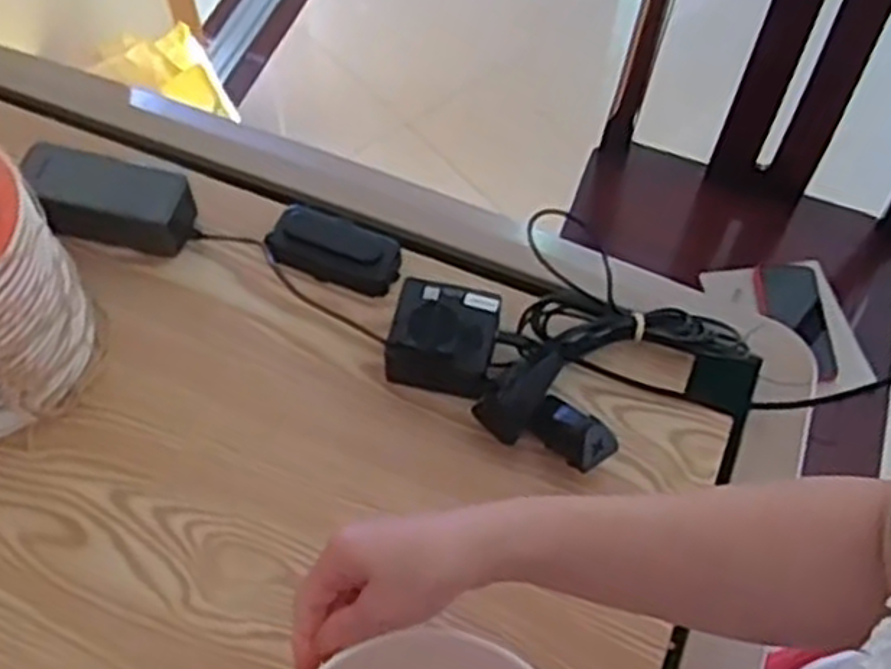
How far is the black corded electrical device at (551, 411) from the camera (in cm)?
71.4
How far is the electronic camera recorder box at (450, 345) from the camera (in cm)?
73.6
